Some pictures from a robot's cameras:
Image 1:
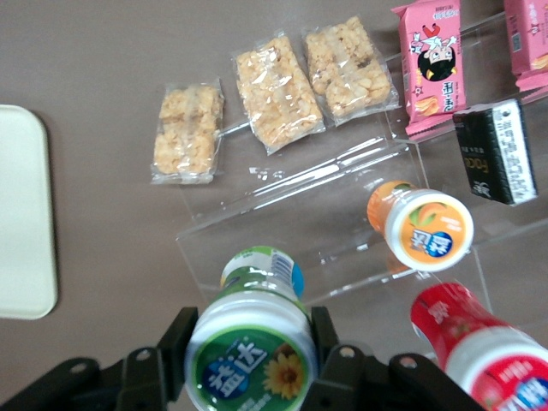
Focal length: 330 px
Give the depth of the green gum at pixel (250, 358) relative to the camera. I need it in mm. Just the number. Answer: 126
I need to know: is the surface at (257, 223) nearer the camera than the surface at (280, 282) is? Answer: No.
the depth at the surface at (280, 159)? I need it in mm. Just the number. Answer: 382
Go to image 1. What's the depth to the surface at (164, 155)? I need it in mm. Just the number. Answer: 336
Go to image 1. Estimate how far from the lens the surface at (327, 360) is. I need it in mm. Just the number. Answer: 101
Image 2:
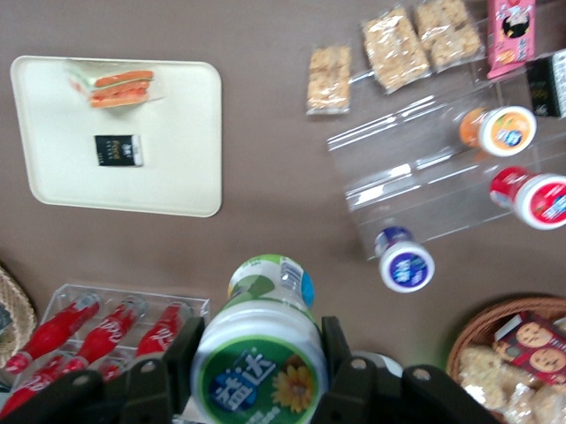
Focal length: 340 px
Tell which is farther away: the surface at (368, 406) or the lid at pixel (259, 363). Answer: lid at pixel (259, 363)
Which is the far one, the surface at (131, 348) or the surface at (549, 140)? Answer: surface at (131, 348)
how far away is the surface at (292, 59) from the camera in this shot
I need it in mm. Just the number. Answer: 546
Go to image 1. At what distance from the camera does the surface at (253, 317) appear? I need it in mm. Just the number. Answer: 126
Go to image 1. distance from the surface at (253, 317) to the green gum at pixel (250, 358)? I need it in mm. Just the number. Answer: 16
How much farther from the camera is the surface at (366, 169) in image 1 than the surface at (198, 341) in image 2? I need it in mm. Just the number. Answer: 242
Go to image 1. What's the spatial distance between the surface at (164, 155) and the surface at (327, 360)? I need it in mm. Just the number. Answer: 287
